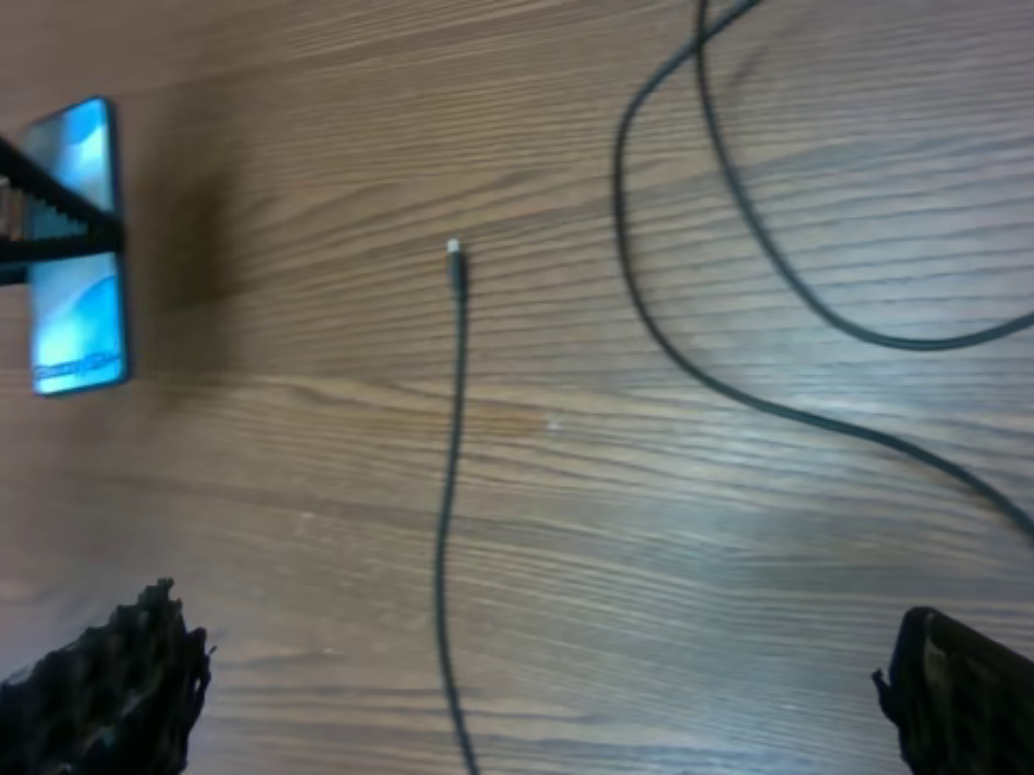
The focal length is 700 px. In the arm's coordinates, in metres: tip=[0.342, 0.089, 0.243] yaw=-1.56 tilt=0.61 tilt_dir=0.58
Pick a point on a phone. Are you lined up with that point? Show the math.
Phone: at (80, 358)
Going straight down, the gripper lands at: (746, 498)
Gap right in the image: about -0.332 m
Gap up in the image: about 0.067 m
Image right, in the arm's axes = (cos(yaw), sin(yaw)) = (cos(-1.56), sin(-1.56)) = (0.011, -1.000)
Image up, in the arm's axes = (-sin(yaw), cos(yaw)) = (1.000, 0.011)
Move = gap right * image right + gap up * image up = -0.332 * (0.011, -1.000) + 0.067 * (1.000, 0.011) = (0.063, 0.333) m
New position = tip + move = (0.342, 0.089) + (0.063, 0.333) = (0.405, 0.422) m
Distance to move = sqrt(0.063^2 + 0.333^2) = 0.339 m
Lined up (within 0.02 m)? 0.339 >= 0.02, so no
